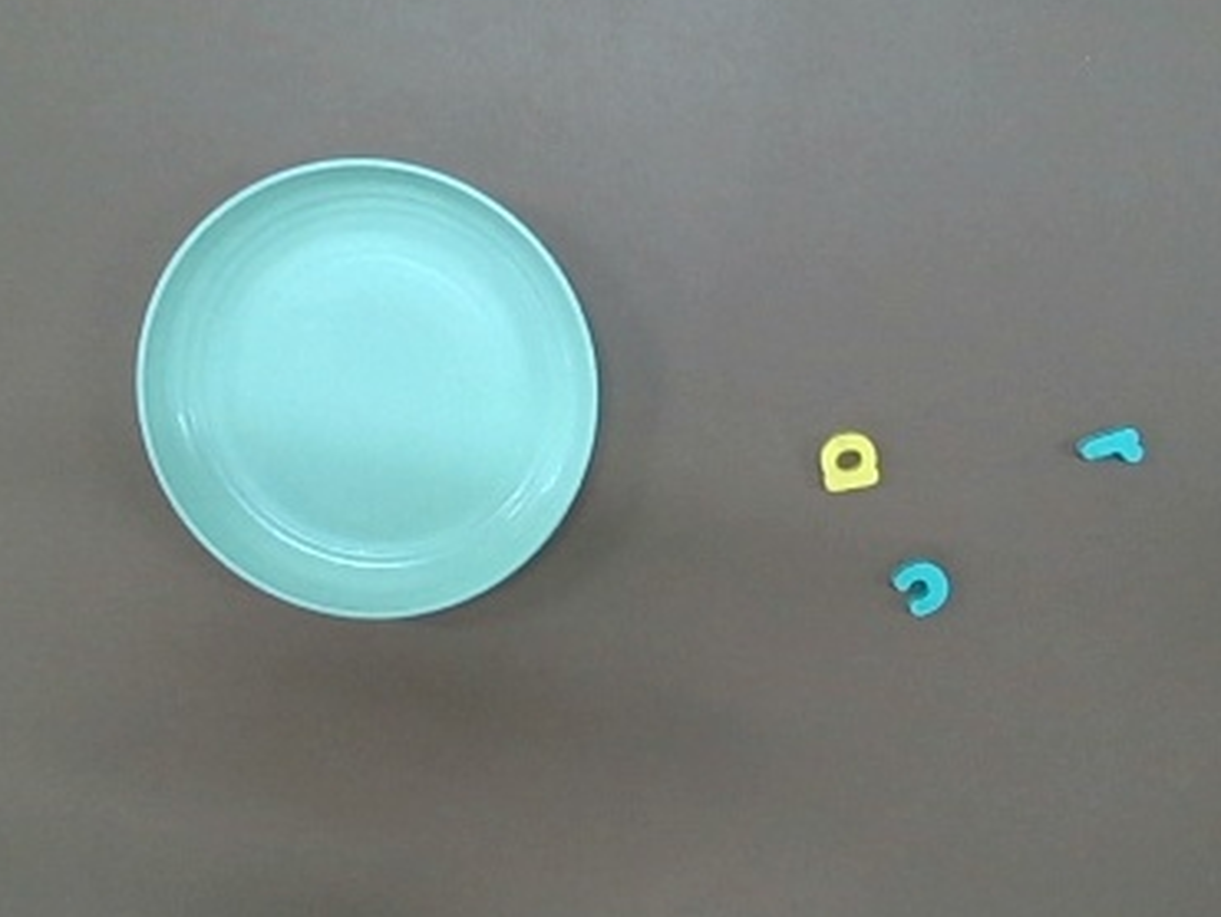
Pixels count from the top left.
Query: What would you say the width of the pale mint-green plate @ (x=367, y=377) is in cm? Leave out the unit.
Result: 19.6
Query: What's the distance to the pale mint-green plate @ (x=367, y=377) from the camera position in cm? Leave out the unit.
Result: 56.5
